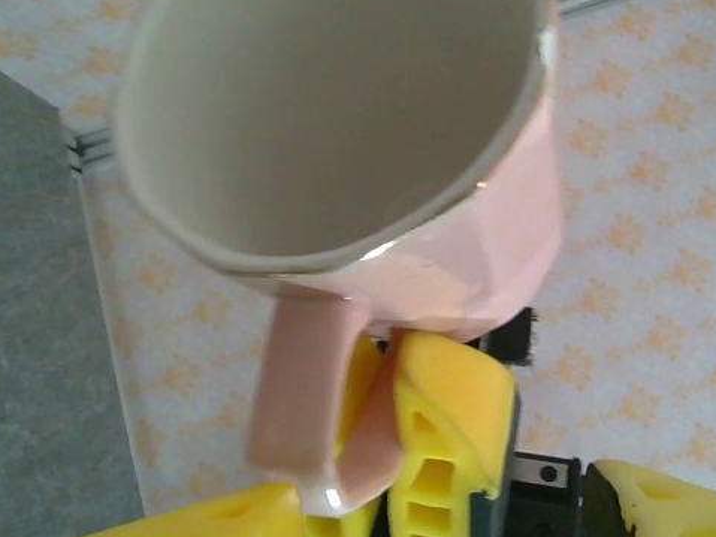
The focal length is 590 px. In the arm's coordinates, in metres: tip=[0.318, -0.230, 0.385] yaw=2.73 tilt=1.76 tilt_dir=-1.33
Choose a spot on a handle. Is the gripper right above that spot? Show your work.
Handle: at (299, 401)
Spot straight below the gripper: left of the picture
Gap right in the picture ≈ -0.021 m (as if seen from straight overhead; perspective puts the point's pixel right of the landing spot)
Gap up in the picture ≈ 0.003 m
Picture right, in the arm's axes = (cos(yaw), sin(yaw)) = (cos(2.73), sin(2.73)) = (-0.916, 0.400)
Picture up, in the arm's axes = (-sin(yaw), cos(yaw)) = (-0.400, -0.916)
Move = gap right × picture right + gap up × picture up = -0.021 × (-0.916, 0.400) + 0.003 × (-0.400, -0.916) = (0.018, -0.011) m
Goal = tip + move = (0.318, -0.230) + (0.018, -0.011) = (0.336, -0.241) m
Distance to move = √(0.018² + (-0.011)²) = 0.021 m
Lined up (within 0.02 m)? 0.021 ≥ 0.02, so no
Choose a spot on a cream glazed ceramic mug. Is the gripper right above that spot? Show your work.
Cream glazed ceramic mug: at (332, 115)
Spot straight below the gripper: left of the picture
Gap right in the picture ≈ -0.082 m (as if seen from straight overhead; perspective puts the point's pixel right of the landing spot)
Gap up in the picture ≈ 0.024 m
Picture right, in the arm's axes = (cos(yaw), sin(yaw)) = (cos(2.73), sin(2.73)) = (-0.916, 0.400)
Picture up, in the arm's axes = (-sin(yaw), cos(yaw)) = (-0.400, -0.916)
Move = gap right × picture right + gap up × picture up = -0.082 × (-0.916, 0.400) + 0.024 × (-0.400, -0.916) = (0.066, -0.055) m
Goal = tip + move = (0.318, -0.230) + (0.066, -0.055) = (0.384, -0.285) m
Distance to move = √(0.066² + (-0.055)²) = 0.086 m
Lined up (within 0.02 m)? 0.086 ≥ 0.02, so no
